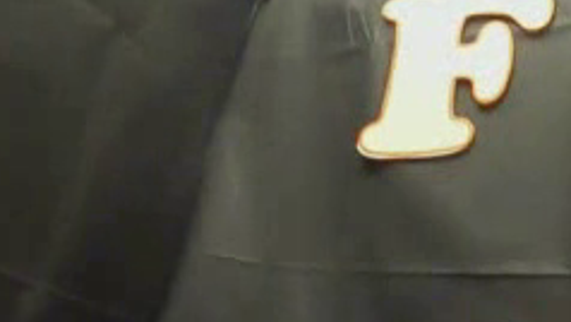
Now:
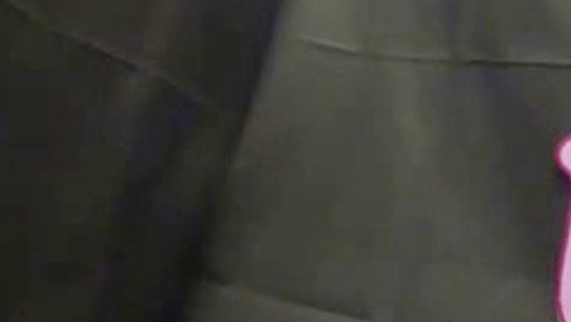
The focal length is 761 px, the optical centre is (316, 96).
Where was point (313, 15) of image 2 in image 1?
[218, 224]
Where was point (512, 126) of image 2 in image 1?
out of view
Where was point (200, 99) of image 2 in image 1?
[101, 307]
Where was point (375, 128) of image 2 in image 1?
out of view
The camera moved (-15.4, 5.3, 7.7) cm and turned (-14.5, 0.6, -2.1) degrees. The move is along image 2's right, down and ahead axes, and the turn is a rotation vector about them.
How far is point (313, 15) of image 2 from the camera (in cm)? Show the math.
In image 1: (218, 224)
Lens distortion: too large to triangulate
Estimated depth ≈ 104.2 cm
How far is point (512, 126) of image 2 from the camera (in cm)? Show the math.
In image 1: out of view, so can't triangulate
Estimated depth ≈ 84.8 cm
